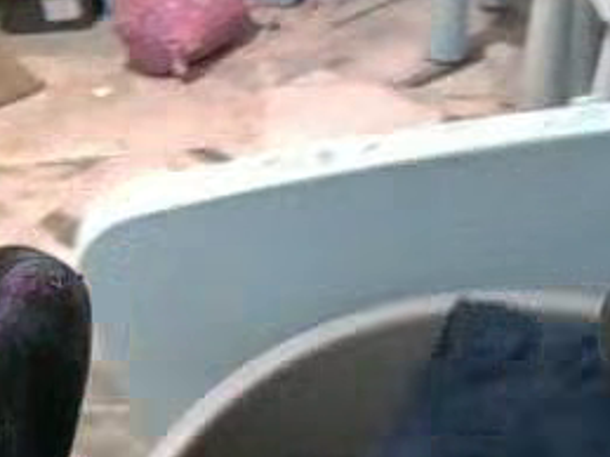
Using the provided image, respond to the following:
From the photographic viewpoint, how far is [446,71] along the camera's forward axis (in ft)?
5.432

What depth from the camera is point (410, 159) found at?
1.427 ft

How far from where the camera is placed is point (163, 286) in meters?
0.439

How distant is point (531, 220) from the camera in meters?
0.456

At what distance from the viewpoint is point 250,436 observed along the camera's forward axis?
0.404 meters

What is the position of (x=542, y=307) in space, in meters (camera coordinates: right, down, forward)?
(0.105, 0.035, 0.421)

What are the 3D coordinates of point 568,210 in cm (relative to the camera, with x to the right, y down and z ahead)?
(12.6, -0.8, 45.7)

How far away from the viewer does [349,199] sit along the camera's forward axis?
0.437 metres

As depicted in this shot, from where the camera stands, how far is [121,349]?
0.449m

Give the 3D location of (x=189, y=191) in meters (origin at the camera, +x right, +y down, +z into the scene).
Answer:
(-0.052, -0.016, 0.430)

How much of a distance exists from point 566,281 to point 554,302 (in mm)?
53

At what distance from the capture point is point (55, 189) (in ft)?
4.718

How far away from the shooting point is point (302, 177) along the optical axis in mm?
430
